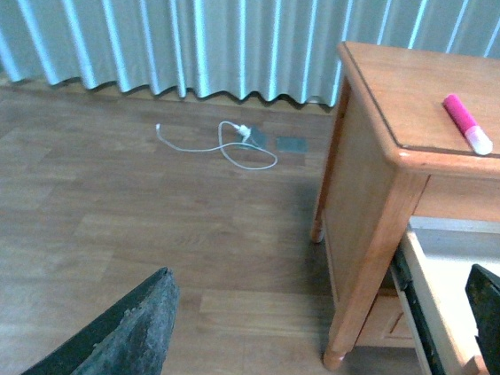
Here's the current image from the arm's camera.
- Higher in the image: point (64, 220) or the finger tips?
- In the image, point (64, 220) appears higher than the finger tips.
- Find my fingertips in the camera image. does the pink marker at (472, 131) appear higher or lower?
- The pink marker at (472, 131) is higher in the camera image.
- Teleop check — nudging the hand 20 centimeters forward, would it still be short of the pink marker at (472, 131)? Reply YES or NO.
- YES
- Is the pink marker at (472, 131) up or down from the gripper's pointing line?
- Move the gripper down.
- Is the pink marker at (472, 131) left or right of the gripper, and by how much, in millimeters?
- It comes to 194 millimeters to the right.
